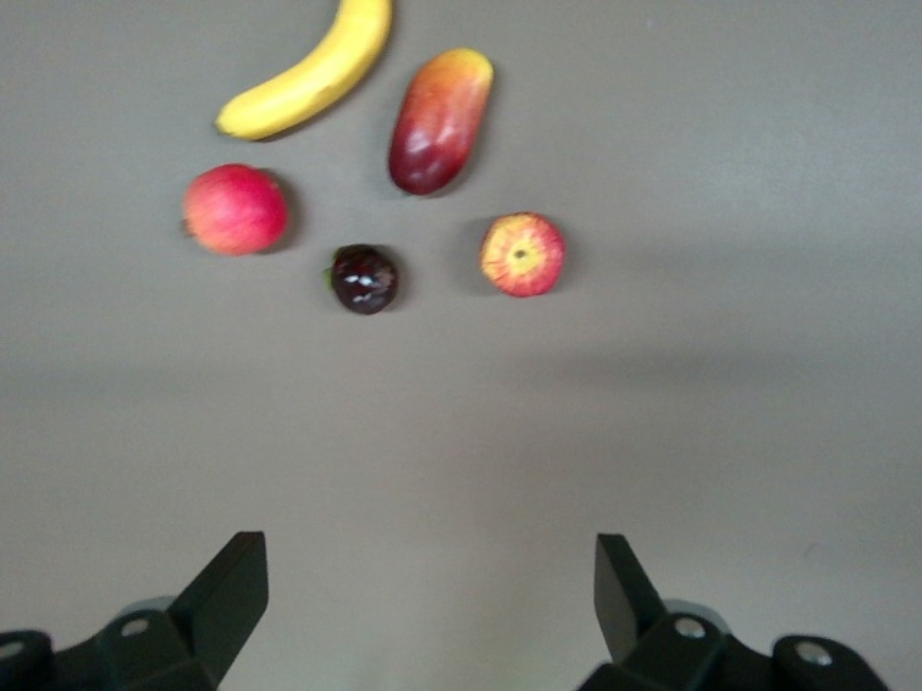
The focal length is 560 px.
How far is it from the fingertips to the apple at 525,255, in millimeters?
That's about 318 mm.

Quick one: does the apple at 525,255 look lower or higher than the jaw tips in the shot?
In the shot, the apple at 525,255 appears higher than the jaw tips.

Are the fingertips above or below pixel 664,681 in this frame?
The fingertips appear above pixel 664,681 in the frame.

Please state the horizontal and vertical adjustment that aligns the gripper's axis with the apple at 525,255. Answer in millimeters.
Go 57 mm to the right and 114 mm up.

